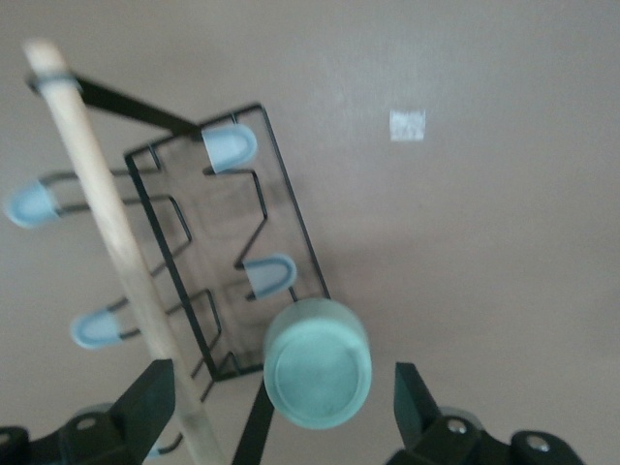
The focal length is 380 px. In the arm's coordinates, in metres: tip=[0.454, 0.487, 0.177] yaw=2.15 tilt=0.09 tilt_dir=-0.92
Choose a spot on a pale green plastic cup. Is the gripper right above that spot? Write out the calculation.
Pale green plastic cup: pixel (319, 362)
Where the gripper would land: (297, 337)
Gap right in the picture ≈ 0.012 m
Gap up in the picture ≈ -0.015 m
Picture right, in the arm's axes = (cos(yaw), sin(yaw)) = (cos(2.15), sin(2.15)) = (-0.547, 0.837)
Picture up, in the arm's axes = (-sin(yaw), cos(yaw)) = (-0.837, -0.547)
Move = gap right * picture right + gap up * picture up = 0.012 * (-0.547, 0.837) + (-0.015) * (-0.837, -0.547) = (0.006, 0.018) m
Target = tip + move = (0.454, 0.487) + (0.006, 0.018) = (0.460, 0.505) m
Length of the move = sqrt(0.006^2 + 0.018^2) = 0.019 m
Lined up (within 0.02 m)? 0.019 < 0.02, so yes
